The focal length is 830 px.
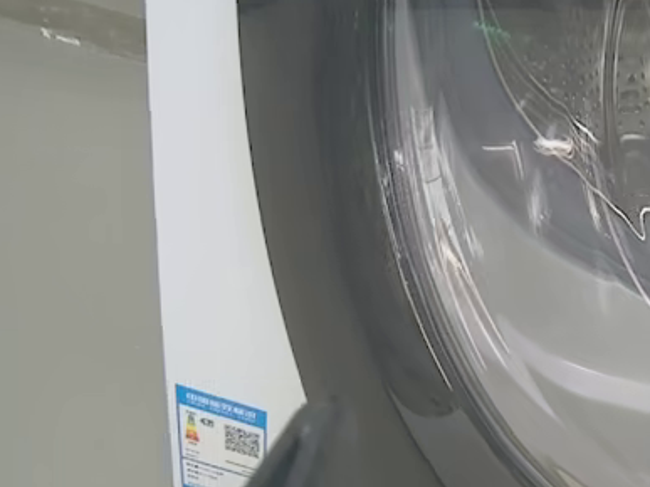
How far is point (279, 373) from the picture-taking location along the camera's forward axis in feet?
1.805

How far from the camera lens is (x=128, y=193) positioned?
1025mm

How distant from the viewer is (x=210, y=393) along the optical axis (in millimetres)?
582

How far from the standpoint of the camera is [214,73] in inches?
18.24

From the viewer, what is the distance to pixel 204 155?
1.607ft

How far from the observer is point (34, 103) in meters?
1.186

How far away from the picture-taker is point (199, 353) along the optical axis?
56.8 cm
